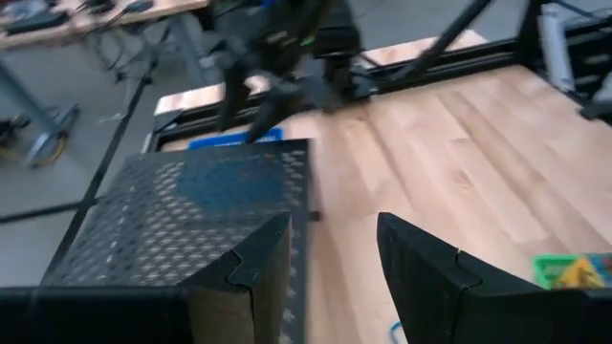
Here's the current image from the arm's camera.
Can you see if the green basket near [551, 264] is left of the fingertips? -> no
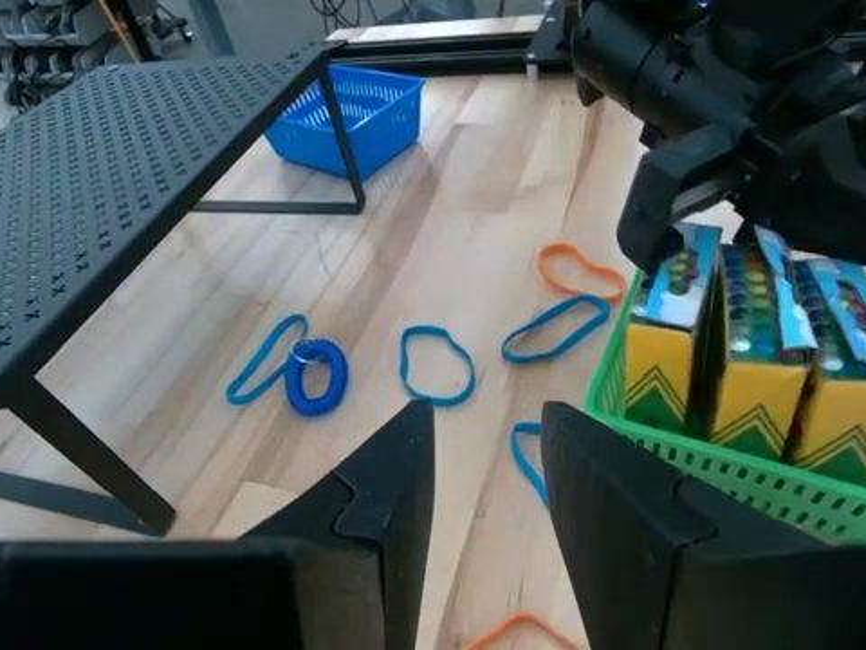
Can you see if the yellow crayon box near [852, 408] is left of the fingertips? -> no
